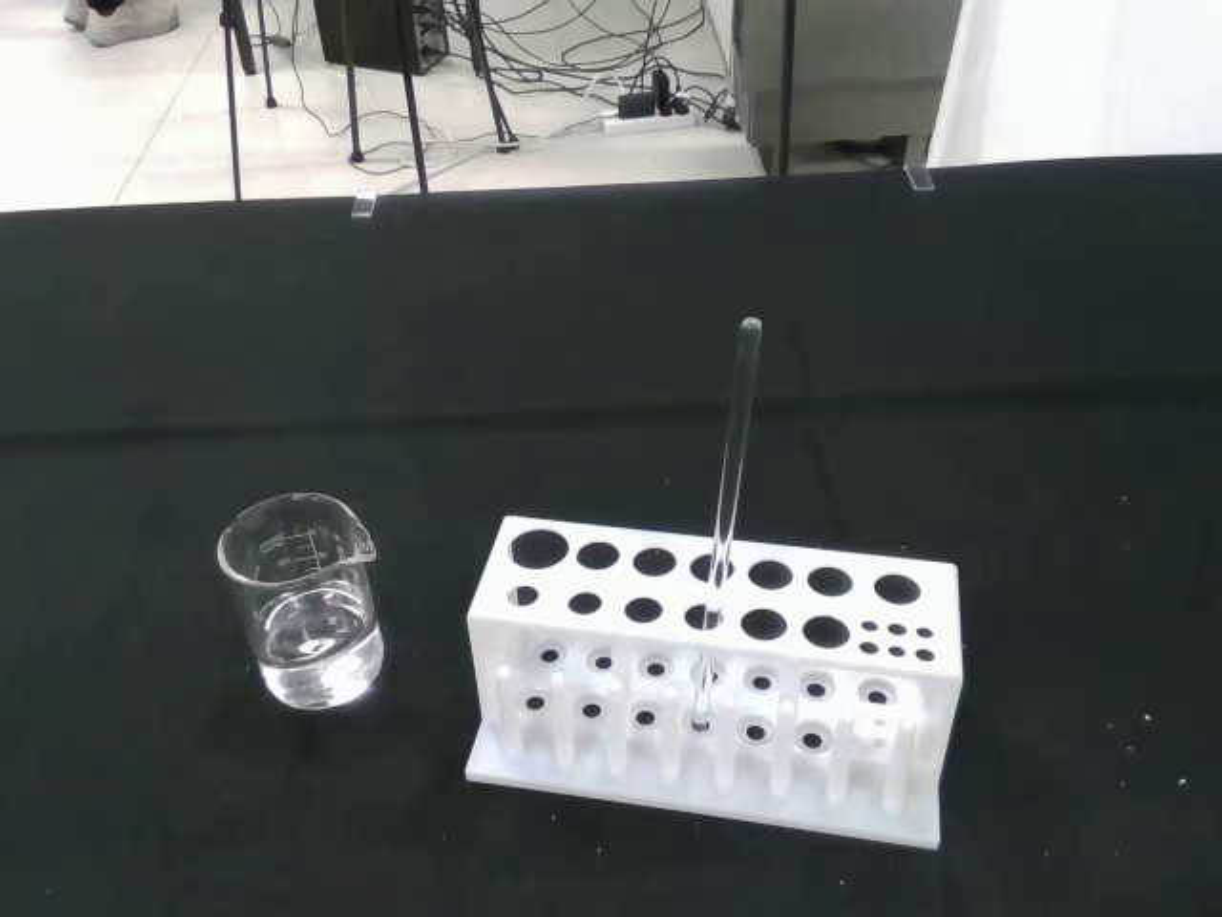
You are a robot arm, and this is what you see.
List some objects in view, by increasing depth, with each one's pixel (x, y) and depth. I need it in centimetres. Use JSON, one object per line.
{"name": "glass stirring rod", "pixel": [749, 339], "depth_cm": 44.7}
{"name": "white test tube rack", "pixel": [904, 749], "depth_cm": 53.3}
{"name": "glass beaker", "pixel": [294, 562], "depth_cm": 62.5}
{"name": "gray metal cabinet", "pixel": [865, 69], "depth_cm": 243.9}
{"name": "white power strip", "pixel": [611, 125], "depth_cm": 292.0}

